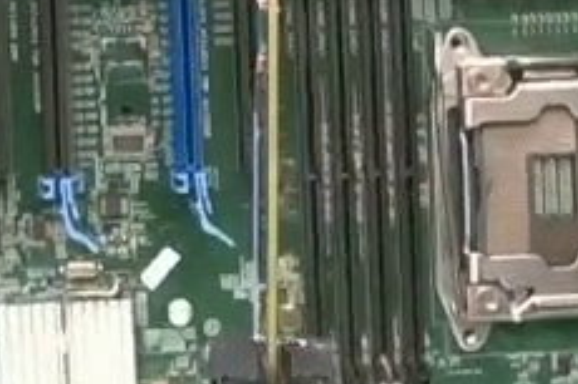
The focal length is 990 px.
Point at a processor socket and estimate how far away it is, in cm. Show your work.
Position in the image: (551, 197)
Opposite edges: (547, 59), (559, 318)
Size in the image = √((559 − 547)² + (318 − 59)²) = 259 px
Actual size ≈ 8.3 cm
Depth = focal length × actual size ÷ size in the image = 990 × 8.3 ÷ 259 = 31.7 cm
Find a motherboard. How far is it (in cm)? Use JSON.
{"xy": [322, 76], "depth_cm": 31.7}
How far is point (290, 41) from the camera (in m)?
0.318
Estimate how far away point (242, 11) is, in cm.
31.0
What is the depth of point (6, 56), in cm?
31.2
